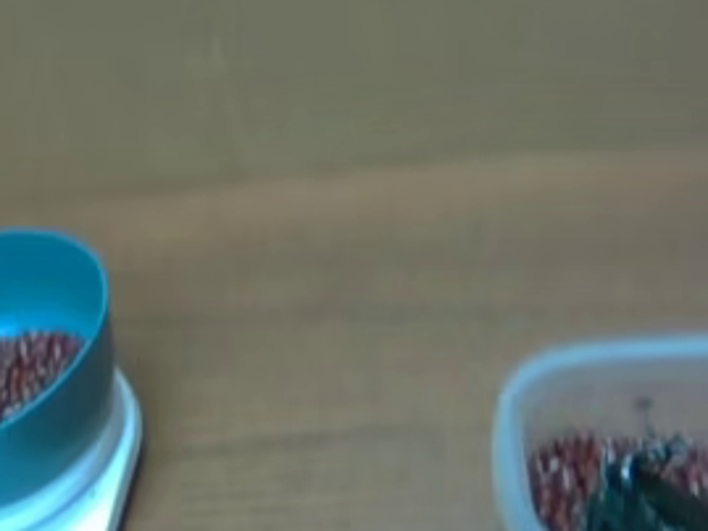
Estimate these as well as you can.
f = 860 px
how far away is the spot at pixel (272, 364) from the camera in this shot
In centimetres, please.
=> 50.8
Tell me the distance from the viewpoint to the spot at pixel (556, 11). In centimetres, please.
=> 58.6
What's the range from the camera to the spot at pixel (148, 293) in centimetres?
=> 57.4
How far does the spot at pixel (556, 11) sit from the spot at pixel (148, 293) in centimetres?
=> 32.9
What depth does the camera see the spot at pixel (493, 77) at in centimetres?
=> 61.6
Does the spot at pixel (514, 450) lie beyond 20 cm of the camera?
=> yep
